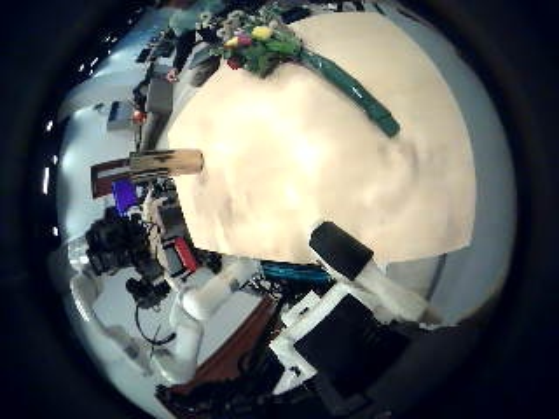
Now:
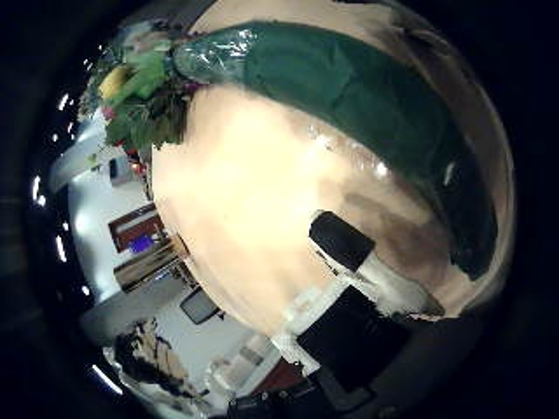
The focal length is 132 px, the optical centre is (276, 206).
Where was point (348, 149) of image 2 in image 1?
[340, 96]
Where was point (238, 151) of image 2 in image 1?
[303, 89]
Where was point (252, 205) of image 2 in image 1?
[302, 108]
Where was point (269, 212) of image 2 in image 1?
[310, 110]
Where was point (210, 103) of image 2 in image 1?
[294, 70]
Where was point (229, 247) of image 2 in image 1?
[272, 134]
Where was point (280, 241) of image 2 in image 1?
[310, 122]
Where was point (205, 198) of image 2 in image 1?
[268, 107]
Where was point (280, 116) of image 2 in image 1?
[324, 84]
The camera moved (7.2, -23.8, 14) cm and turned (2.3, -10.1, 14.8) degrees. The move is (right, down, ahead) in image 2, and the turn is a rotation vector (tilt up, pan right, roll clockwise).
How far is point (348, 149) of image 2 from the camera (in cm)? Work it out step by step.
Match in image 1: (340, 96)
Lens distortion: too large to triangulate
Depth by eye ≈ 6.7 cm
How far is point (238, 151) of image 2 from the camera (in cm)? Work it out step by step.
Match in image 1: (303, 89)
Lens distortion: too large to triangulate
Depth by eye ≈ 11.4 cm
